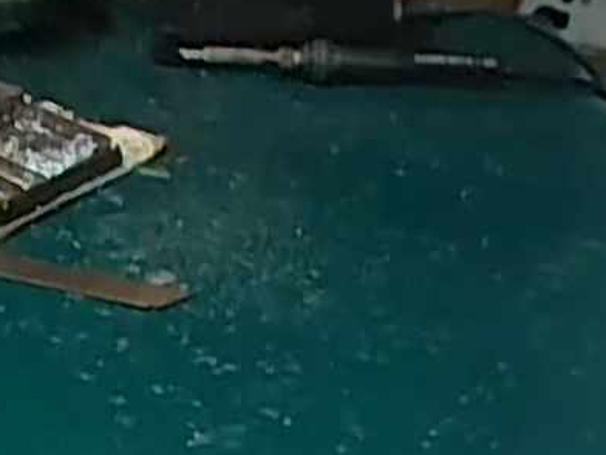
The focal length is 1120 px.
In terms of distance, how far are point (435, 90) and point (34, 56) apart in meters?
0.235

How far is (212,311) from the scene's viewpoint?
43.1 cm

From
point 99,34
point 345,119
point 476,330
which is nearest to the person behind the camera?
point 476,330

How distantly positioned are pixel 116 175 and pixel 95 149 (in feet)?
0.055

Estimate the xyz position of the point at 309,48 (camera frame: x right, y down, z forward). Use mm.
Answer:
(4, -106, 677)

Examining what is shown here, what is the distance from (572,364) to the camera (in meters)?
0.423

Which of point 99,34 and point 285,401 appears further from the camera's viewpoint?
point 99,34

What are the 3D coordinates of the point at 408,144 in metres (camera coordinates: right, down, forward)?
(0.055, -0.043, 0.590)

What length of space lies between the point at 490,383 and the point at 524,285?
74 mm

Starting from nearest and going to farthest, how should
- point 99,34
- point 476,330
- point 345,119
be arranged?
point 476,330
point 345,119
point 99,34

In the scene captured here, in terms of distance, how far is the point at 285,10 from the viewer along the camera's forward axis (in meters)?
0.672

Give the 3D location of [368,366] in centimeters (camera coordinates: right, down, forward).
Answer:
(2.4, 5.1, 40.9)

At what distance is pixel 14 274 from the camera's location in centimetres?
44.2

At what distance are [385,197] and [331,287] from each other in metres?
0.098

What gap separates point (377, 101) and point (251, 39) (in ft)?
0.290

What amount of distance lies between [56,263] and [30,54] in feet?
0.810

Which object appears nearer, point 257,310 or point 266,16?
point 257,310

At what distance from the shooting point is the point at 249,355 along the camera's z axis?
1.335ft

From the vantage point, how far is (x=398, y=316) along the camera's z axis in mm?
441

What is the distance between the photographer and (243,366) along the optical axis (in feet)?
1.313

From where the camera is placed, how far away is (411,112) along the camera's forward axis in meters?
0.631

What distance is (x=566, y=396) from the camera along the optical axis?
40.4 centimetres

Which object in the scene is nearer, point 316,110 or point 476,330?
point 476,330
